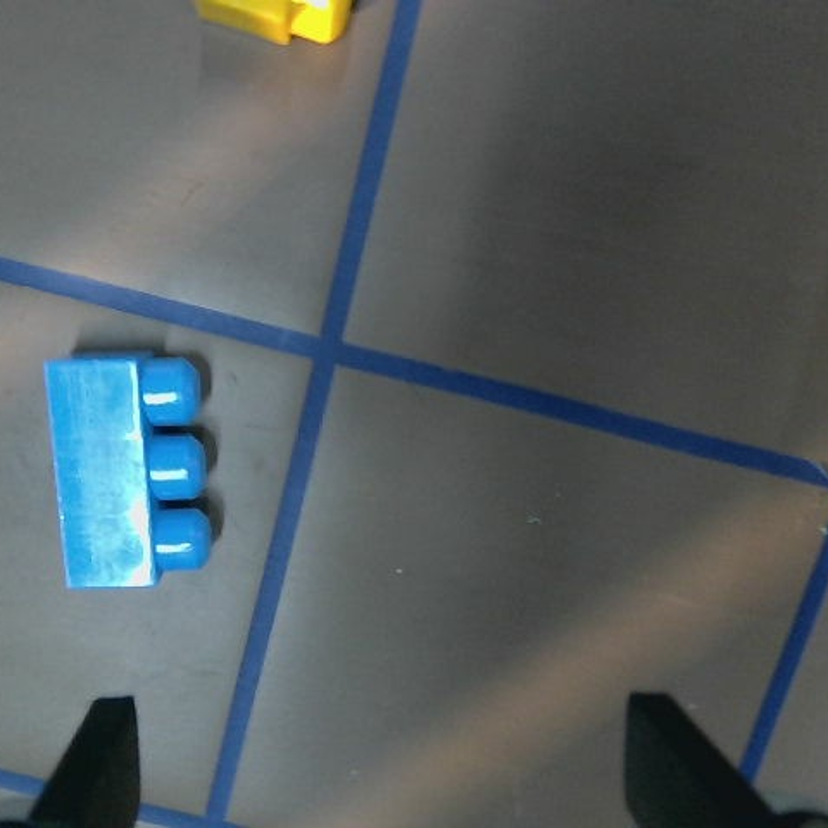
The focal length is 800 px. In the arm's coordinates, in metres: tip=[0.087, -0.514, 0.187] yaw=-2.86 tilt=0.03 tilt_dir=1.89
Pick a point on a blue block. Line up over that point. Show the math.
Blue block: at (121, 470)
Spot straight below the gripper: (354, 482)
Gap right in the picture ≈ -0.094 m
Gap up in the picture ≈ 0.014 m
Picture right, in the arm's axes = (cos(yaw), sin(yaw)) = (cos(-2.86), sin(-2.86)) = (-0.961, -0.278)
Picture up, in the arm's axes = (-sin(yaw), cos(yaw)) = (0.278, -0.961)
Move = gap right × picture right + gap up × picture up = -0.094 × (-0.961, -0.278) + 0.014 × (0.278, -0.961) = (0.094, 0.013) m
New position = tip + move = (0.087, -0.514) + (0.094, 0.013) = (0.181, -0.501) m
Distance to move = √(0.094² + 0.013²) = 0.095 m
Lined up already (within 0.02 m)? 0.095 ≥ 0.02, so no
